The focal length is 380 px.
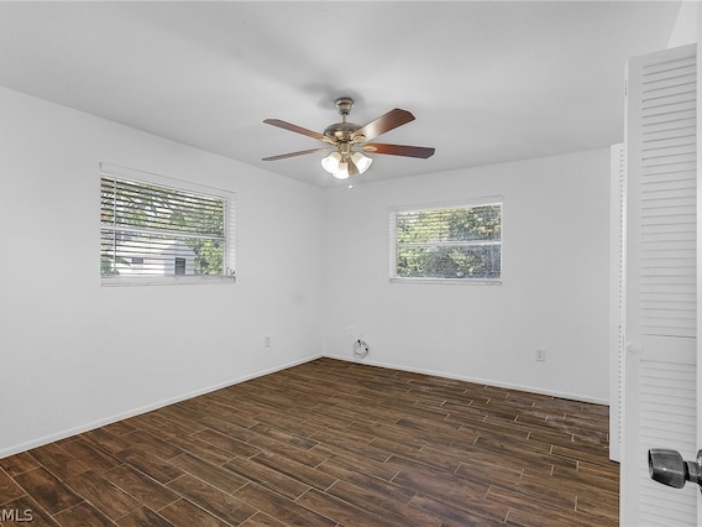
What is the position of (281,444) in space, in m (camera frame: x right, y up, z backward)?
(-0.49, -1.28, -2.68)

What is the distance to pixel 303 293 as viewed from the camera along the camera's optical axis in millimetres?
5083

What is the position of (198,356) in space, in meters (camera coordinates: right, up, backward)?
(-1.50, -0.92, -3.72)

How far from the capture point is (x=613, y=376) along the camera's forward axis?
2506 millimetres

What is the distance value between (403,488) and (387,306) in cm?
284

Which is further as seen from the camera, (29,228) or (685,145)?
(29,228)

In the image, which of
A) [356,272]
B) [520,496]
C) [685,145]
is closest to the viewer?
[685,145]

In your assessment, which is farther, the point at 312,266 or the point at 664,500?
the point at 312,266

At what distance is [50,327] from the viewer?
2661mm

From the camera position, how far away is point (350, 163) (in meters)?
2.75

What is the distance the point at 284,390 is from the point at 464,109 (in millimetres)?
3054

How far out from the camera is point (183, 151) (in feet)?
11.7

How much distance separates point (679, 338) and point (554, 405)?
2.64m

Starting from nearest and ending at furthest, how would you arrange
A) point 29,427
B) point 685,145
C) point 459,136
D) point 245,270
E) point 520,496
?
point 685,145 < point 520,496 < point 29,427 < point 459,136 < point 245,270

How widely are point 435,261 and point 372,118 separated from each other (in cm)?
225

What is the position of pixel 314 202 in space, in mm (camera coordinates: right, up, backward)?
(-507, 846, -5274)

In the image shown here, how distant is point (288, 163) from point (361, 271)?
1735 mm

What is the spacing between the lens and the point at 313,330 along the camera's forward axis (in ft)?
17.2

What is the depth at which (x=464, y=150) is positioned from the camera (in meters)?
3.72

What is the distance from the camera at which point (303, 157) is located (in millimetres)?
3955

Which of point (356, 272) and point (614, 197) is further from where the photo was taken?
point (356, 272)

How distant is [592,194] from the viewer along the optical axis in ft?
12.2

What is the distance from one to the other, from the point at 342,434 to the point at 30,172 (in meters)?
2.89
